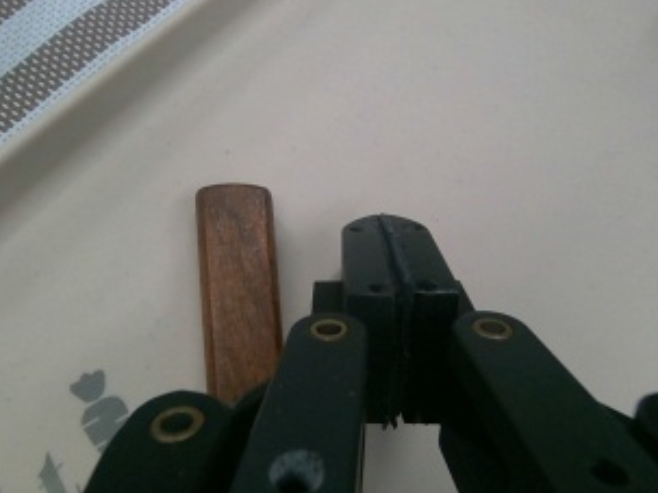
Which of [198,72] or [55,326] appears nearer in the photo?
[55,326]

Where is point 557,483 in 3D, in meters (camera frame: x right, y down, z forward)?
(0.022, 0.023, 0.045)

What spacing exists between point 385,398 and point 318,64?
93 millimetres

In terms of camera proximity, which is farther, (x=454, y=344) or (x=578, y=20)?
(x=578, y=20)

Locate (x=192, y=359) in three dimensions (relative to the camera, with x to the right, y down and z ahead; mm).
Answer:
(-28, 23, 97)

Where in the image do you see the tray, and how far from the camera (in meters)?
[543,120], 0.143 meters

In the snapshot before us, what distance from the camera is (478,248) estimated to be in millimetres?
122

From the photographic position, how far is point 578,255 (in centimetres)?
12.9

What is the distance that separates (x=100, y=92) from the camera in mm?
105

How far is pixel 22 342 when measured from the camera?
9.1cm

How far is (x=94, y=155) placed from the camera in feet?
0.349

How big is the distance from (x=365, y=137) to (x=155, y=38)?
57 mm

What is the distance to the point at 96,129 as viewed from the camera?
0.106 metres

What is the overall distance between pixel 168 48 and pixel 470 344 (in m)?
0.098

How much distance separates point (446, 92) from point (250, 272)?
0.268 ft

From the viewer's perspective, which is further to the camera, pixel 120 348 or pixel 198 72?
pixel 198 72

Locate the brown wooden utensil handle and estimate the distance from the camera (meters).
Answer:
(237, 283), 0.097 meters

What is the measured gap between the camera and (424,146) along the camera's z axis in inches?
5.09

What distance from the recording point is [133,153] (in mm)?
109
